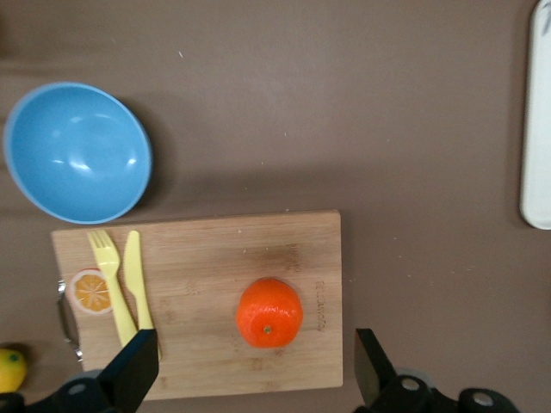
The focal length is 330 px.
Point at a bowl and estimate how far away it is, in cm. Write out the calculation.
Pixel: (77, 150)
Endpoints: (47, 212), (106, 93)
Span in the image = √((106 − 47)² + (212 − 93)²) = 133 px
True span ≈ 13.2 cm
Depth = focal length × true span ÷ span in the image = 330 × 13.2 ÷ 133 = 32.8 cm
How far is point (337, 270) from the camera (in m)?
0.393
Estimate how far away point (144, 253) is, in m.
0.381
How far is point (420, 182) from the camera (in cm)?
38.5
